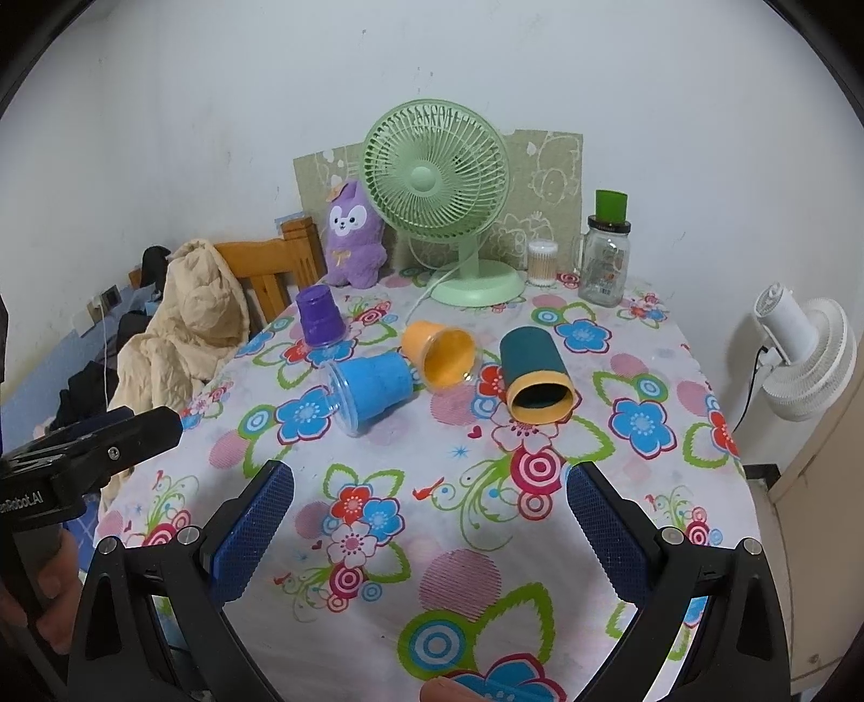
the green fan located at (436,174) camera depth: 37.3cm
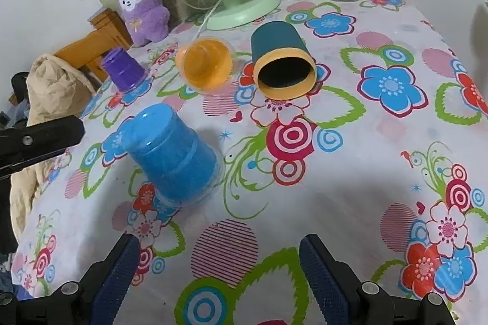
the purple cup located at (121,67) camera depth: 40.7cm
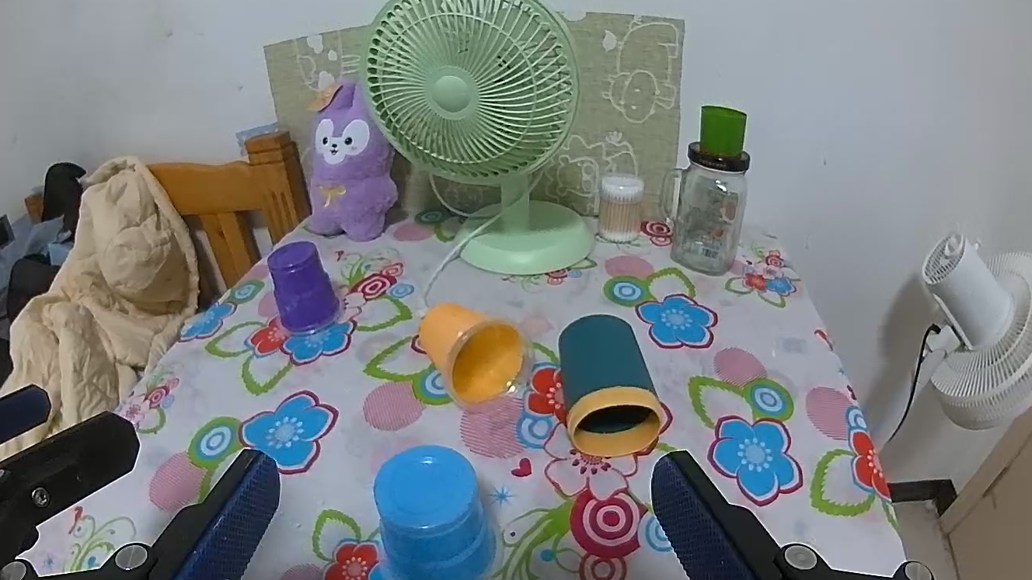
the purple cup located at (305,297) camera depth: 46.0cm
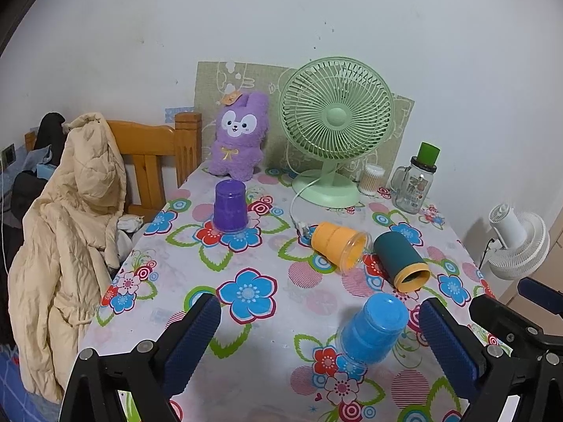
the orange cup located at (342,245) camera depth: 36.4cm
